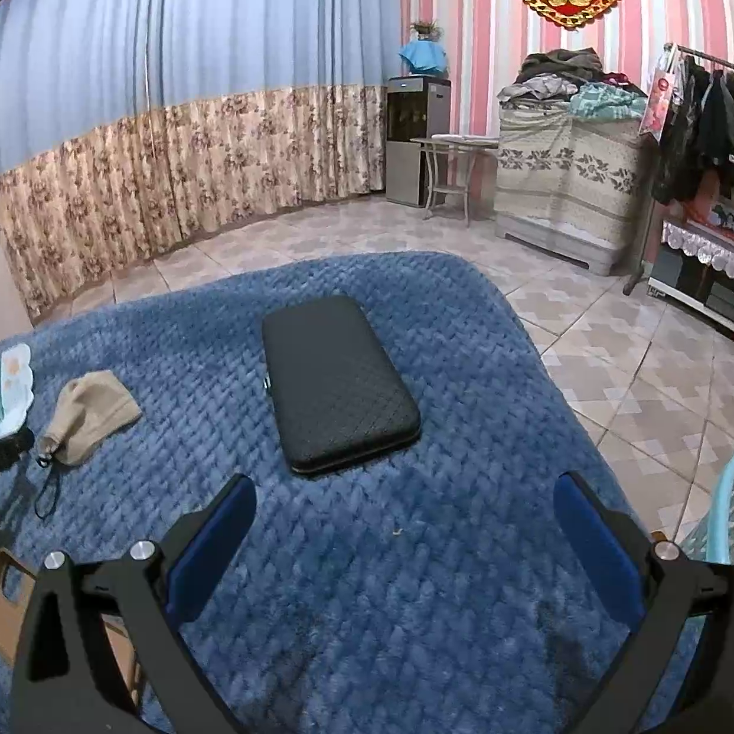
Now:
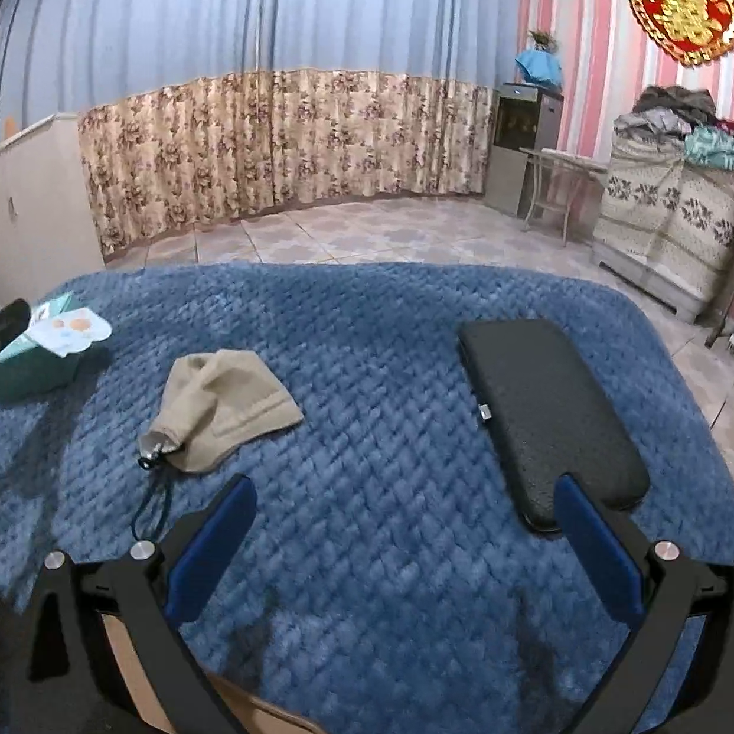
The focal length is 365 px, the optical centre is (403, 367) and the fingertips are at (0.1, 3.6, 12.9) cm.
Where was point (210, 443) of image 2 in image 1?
[81, 440]
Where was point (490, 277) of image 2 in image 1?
[305, 269]
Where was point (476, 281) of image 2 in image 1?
[292, 276]
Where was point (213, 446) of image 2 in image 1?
[83, 443]
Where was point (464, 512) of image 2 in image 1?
[242, 464]
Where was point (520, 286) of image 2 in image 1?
[332, 271]
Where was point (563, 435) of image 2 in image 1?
[336, 389]
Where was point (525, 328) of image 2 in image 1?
[317, 306]
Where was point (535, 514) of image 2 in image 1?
[293, 458]
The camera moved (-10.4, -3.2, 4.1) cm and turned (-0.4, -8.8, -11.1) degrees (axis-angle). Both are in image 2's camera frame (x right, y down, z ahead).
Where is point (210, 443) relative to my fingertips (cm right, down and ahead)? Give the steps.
Same point in image 1: (81, 440)
Lens distortion: too large to triangulate
Depth by eye ≈ 17.5 cm
Right of the camera ≈ -10.5 cm
Down from the camera ≈ 4.1 cm
Offset = (right, down, depth) − fingertips = (-10.5, 4.1, 17.5) − (0.1, 3.6, 12.9) = (-10.6, 0.5, 4.6) cm
Would the fingertips close on that exact spot? no
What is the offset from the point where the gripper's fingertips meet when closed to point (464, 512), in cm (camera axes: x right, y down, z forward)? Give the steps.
Same point in image 1: (242, 464)
Lens distortion: too large to triangulate
Depth by eye ≈ 16.7 cm
Right of the camera ≈ 3.0 cm
Down from the camera ≈ 7.1 cm
Offset = (right, down, depth) − fingertips = (3.0, 7.1, 16.7) − (0.1, 3.6, 12.9) = (2.9, 3.5, 3.8) cm
Would the fingertips close on that exact spot? no
